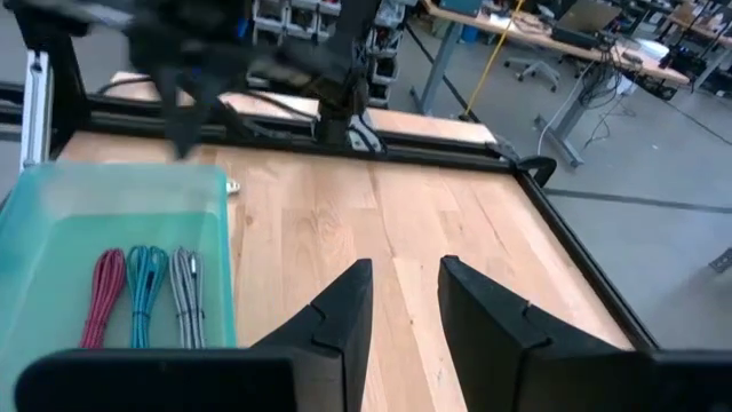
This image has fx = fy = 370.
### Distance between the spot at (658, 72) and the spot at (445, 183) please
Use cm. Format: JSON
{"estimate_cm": 244}

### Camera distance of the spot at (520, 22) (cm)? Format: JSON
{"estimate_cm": 222}

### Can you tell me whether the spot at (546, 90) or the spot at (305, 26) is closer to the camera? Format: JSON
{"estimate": "spot at (305, 26)"}

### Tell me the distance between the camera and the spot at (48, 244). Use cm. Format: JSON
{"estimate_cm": 37}

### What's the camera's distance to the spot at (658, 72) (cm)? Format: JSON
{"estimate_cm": 225}

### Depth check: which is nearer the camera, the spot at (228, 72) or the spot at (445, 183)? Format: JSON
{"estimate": "spot at (228, 72)"}

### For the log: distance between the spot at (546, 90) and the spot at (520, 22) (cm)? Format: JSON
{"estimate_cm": 177}

